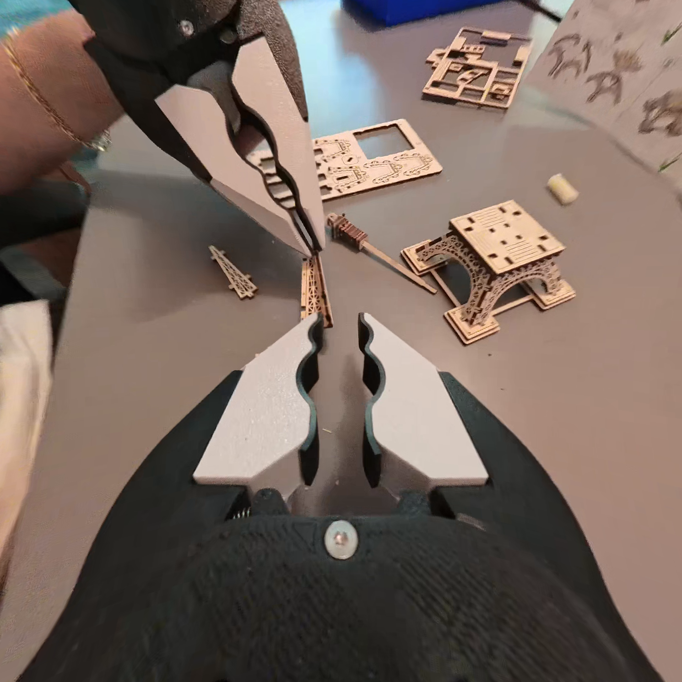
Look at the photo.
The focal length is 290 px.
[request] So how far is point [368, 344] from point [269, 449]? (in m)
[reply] around 0.052 metres
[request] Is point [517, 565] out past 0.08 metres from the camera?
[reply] no
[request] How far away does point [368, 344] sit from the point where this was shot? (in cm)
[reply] around 10.5 centimetres
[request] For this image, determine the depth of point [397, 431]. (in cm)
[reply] around 7.4 centimetres
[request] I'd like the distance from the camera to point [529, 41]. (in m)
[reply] around 0.351 metres
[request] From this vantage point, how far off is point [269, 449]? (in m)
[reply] around 0.069 metres
